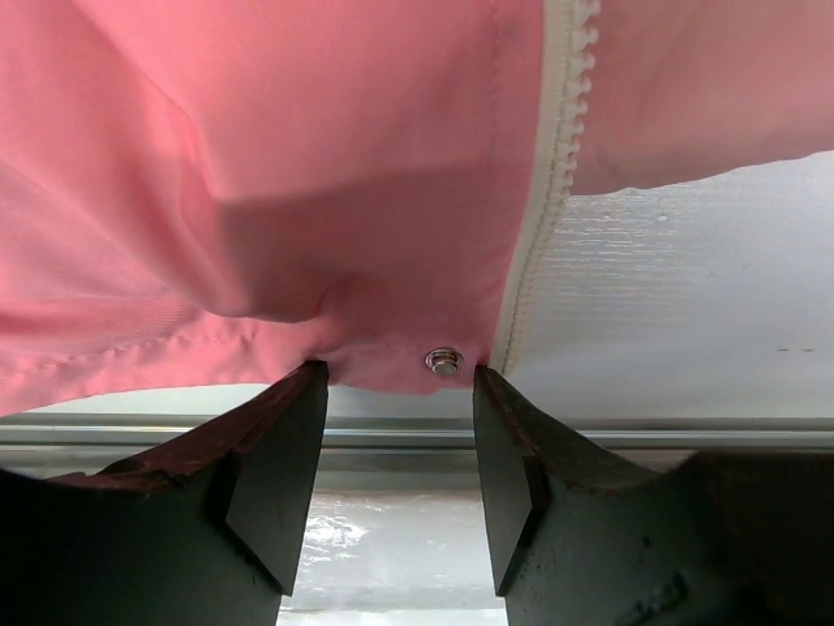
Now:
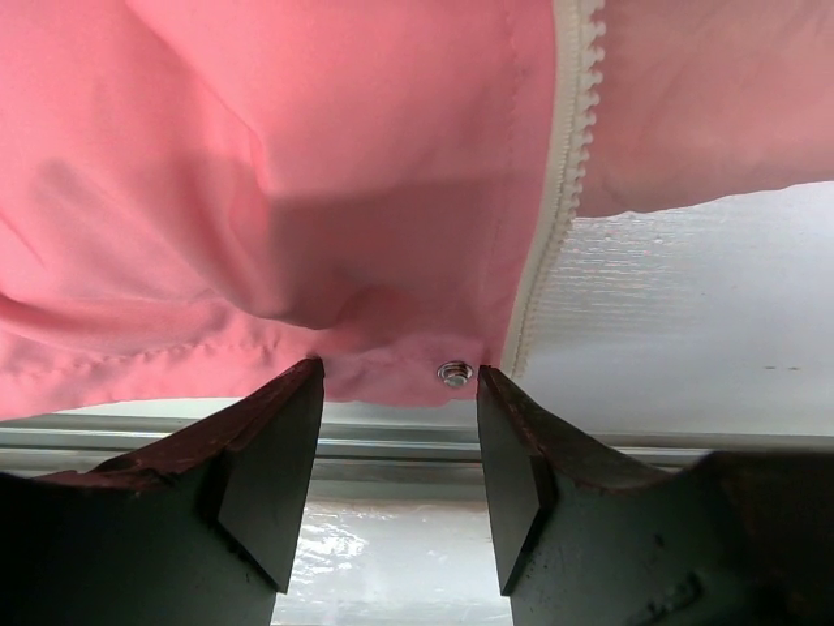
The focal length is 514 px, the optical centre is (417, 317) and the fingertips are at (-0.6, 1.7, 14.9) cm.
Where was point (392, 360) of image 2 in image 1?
[377, 347]
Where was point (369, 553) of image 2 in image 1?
[367, 543]
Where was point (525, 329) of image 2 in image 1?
[518, 315]
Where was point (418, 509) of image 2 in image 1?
[415, 499]
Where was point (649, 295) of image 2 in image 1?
[653, 277]
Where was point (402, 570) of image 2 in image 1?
[401, 558]
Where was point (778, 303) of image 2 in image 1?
[794, 282]
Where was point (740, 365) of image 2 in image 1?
[752, 348]
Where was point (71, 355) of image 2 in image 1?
[32, 358]
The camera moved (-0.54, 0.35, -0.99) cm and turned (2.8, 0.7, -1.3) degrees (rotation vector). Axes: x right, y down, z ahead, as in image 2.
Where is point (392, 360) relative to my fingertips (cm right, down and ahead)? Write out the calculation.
Match in image 1: (377, 347)
Lens distortion: small
Corrected for the turn = (377, 347) rotated by (-2.8, -0.7, 1.3) degrees = (370, 371)
Shift in x = 370 − 392 = -22 px
Pixels from centre = 370 − 417 = -47 px
Depth = (focal length × move right − pixels from centre × move ahead) / shift = (514 × (-0.54) − (-47) × (-0.99)) / (-22) = (-277.56 − 46.53) / (-22) = -324.09 / (-22) = 14.7 cm
Right of the camera = (x − centre x) × depth / focal length = (392 − 417) × 14.7 / 514 = -0.7 cm
Down from the camera = (y − centre y) × depth / focal length = (360 − 317) × 14.7 / 514 = 1.2 cm
Offset = (right, down, depth) − fingertips = (-0.7, 1.2, 14.7) − (-0.6, 1.7, 14.9) = (-0.1, -0.5, -0.2) cm
Between the fingers? yes
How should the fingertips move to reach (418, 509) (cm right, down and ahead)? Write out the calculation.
Match in image 1: (415, 499)
Lens distortion: small
Corrected for the turn = (415, 499) rotated by (-2.8, -0.7, 1.3) degrees = (404, 528)
Shift in y = 528 − 509 = 19 px
Pixels from centre = 528 − 317 = 211 px
Depth = (focal length × move down − pixels from centre × move ahead) / shift = (514 × 0.35 − 211 × (-0.99)) / 19 = (179.9 − (-208.89)) / 19 = 388.79 / 19 = 20.5 cm
Right of the camera = (x − centre x) × depth / focal length = (418 − 417) × 20.5 / 514 = 0.0 cm
Down from the camera = (y − centre y) × depth / focal length = (509 − 317) × 20.5 / 514 = 7.7 cm
Offset = (right, down, depth) − fingertips = (0.0, 7.7, 20.5) − (-0.6, 1.7, 14.9) = (0.6, 6.0, 5.6) cm
Between the fingers? no
